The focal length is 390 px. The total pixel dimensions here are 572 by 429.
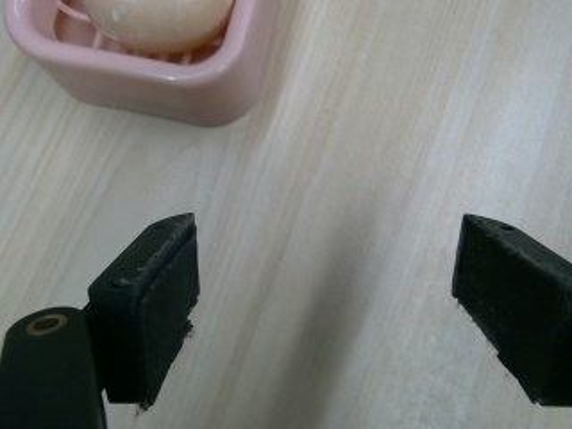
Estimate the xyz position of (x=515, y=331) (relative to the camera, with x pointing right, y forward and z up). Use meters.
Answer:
(0.047, 0.077, -0.024)

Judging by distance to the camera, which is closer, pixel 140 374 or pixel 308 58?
pixel 140 374

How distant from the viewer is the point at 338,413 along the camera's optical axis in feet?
0.464

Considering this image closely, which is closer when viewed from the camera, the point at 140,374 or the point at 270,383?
the point at 140,374

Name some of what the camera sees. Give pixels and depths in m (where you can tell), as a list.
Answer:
- dish (183,84): 0.128 m
- soap (156,18)

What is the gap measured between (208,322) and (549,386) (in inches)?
4.33

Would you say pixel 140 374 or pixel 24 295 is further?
pixel 24 295

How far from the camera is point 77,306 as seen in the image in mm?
149

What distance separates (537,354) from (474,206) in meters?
0.088

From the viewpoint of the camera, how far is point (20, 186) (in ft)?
0.514

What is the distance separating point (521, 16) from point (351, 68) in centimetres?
7.6

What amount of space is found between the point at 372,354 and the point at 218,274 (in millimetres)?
65

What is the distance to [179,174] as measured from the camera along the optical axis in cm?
15.5

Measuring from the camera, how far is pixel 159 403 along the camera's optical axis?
0.471ft

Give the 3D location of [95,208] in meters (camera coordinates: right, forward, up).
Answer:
(-0.075, 0.154, 0.002)

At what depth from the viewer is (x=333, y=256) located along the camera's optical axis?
0.489 feet

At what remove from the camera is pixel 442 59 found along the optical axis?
0.522 feet

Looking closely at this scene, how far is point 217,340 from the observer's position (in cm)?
14.6
